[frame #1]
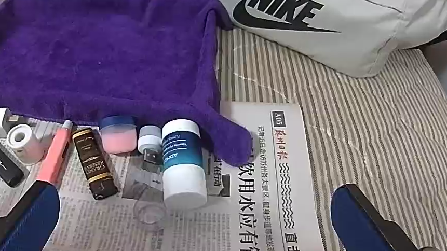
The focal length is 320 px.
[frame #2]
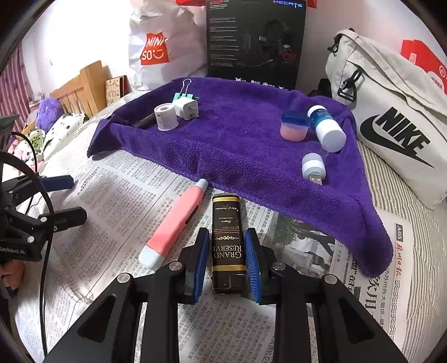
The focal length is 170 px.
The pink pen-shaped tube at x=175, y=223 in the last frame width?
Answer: 17 mm
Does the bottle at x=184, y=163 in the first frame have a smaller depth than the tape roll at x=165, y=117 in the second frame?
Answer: no
